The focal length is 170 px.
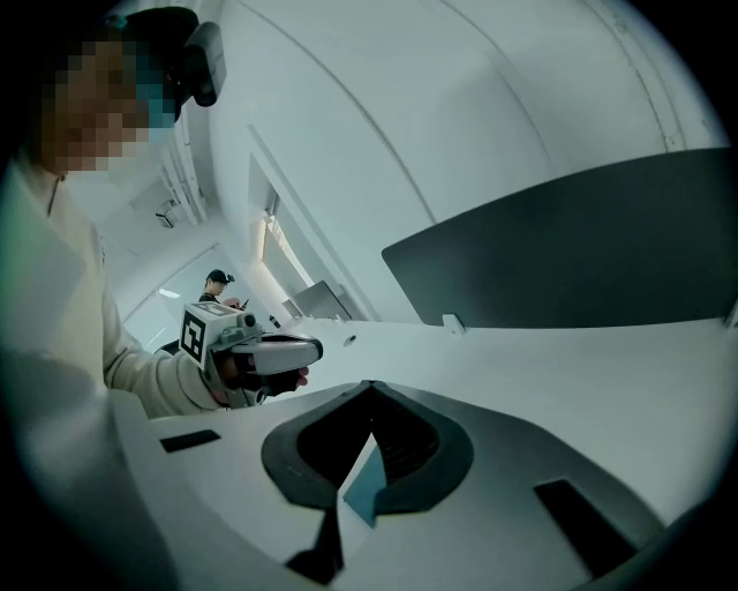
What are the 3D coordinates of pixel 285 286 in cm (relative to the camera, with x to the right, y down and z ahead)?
(-121.1, -10.9, 229.2)

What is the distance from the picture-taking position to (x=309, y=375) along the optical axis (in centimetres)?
63.4

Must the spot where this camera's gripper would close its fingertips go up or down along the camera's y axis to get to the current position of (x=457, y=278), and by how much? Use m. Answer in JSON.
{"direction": "up", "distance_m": 0.084}

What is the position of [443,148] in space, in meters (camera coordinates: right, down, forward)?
(0.144, -0.295, 0.276)

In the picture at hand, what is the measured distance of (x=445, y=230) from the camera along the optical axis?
0.884ft

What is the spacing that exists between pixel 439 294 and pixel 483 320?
10.9 centimetres

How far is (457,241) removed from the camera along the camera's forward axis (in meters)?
0.27

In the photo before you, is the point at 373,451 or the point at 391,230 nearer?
the point at 373,451

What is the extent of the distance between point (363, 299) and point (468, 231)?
61.3cm

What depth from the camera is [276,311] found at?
2448 millimetres

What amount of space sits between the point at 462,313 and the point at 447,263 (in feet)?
0.41

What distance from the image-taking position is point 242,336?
7.78 inches

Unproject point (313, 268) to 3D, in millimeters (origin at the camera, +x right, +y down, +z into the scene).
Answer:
(-465, -208, 1328)

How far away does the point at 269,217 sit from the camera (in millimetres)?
1339

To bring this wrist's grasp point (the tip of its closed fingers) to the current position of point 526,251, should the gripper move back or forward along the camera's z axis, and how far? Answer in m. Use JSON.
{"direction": "forward", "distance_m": 0.096}

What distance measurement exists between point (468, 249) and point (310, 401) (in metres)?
0.30

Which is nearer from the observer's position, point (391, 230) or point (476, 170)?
point (476, 170)

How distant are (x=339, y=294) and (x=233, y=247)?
239.5cm

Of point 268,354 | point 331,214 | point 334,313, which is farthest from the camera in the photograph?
point 334,313

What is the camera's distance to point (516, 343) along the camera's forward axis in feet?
0.90

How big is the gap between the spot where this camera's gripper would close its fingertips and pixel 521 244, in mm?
274

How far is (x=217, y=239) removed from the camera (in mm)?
2043

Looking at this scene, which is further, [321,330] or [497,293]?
[321,330]

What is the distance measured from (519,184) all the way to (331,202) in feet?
1.81

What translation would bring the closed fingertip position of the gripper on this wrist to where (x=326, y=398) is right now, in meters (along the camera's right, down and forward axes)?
(-0.017, 0.003, -0.022)

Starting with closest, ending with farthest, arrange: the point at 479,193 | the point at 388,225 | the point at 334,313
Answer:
the point at 479,193 → the point at 388,225 → the point at 334,313

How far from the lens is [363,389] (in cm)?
9.9
